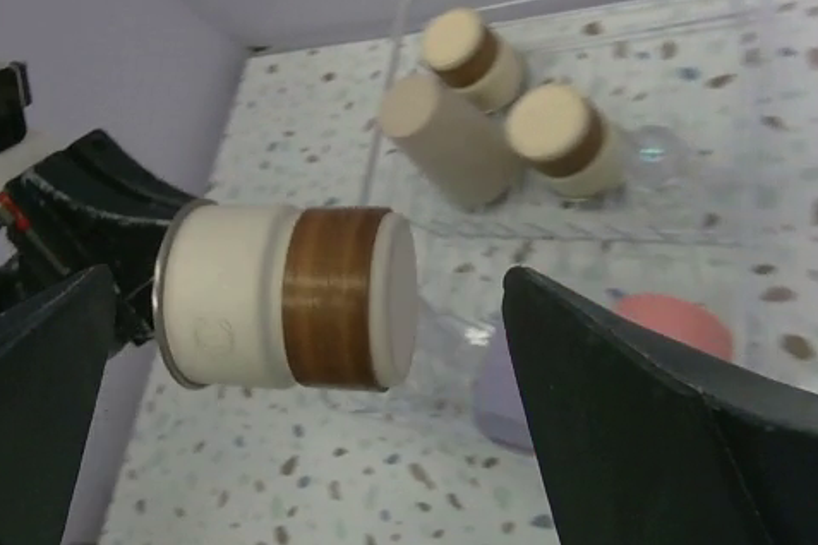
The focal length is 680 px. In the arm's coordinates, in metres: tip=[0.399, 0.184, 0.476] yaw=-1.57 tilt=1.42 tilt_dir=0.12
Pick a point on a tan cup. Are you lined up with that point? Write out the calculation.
Tan cup: pixel (275, 295)
Going straight down, the gripper lands at: (716, 474)
Gap right in the image ~ -0.064 m
Gap up in the image ~ 0.030 m
Image right, in the arm's axes = (cos(yaw), sin(yaw)) = (cos(-1.57), sin(-1.57)) = (0.001, -1.000)
Image up, in the arm's axes = (-sin(yaw), cos(yaw)) = (1.000, 0.001)
Move = gap right * image right + gap up * image up = -0.064 * (0.001, -1.000) + 0.030 * (1.000, 0.001) = (0.030, 0.064) m
Target = tip + move = (0.399, 0.184) + (0.030, 0.064) = (0.429, 0.248) m
Distance to move = sqrt(0.030**2 + 0.064**2) = 0.071 m
Lined up (within 0.02 m)? 0.071 >= 0.02, so no
